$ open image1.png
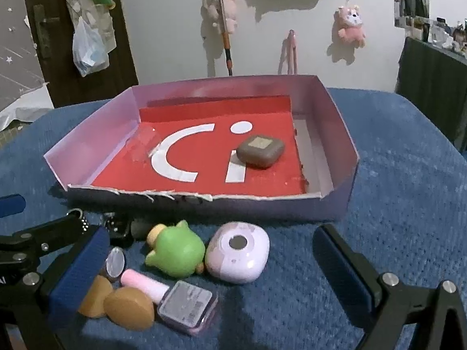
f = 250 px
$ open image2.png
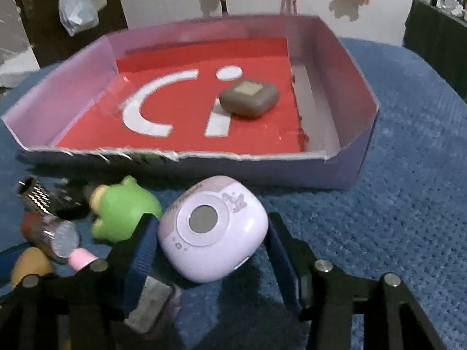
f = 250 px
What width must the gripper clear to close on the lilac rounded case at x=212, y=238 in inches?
1.9 in
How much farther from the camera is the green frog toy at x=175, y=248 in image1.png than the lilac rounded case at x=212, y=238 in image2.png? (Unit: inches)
2.8 in
